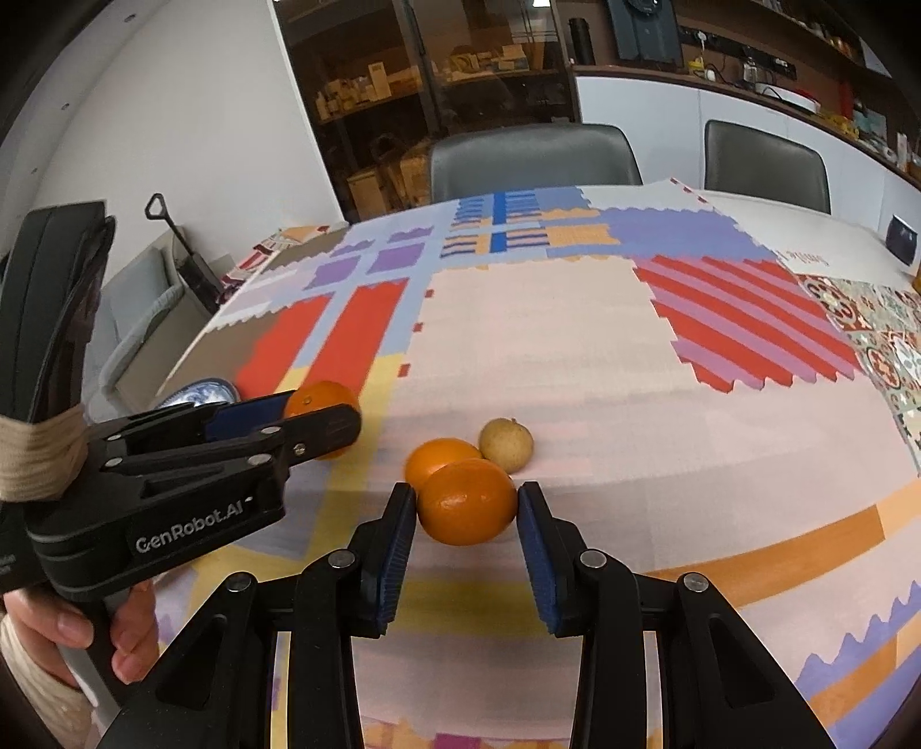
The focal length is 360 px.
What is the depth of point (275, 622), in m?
0.060
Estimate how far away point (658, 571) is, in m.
0.123
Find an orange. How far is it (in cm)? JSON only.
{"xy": [468, 500], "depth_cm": 11.0}
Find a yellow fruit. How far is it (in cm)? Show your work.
Location: (506, 443)
Edges: (483, 427), (530, 460)
Size in the image = √((530 - 483)² + (460 - 427)²) = 57 px
Physical size ≈ 2.7 cm
Depth = focal length · physical size / size in the image = 360 · 2.7 / 57 = 17.1 cm
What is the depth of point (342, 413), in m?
0.147
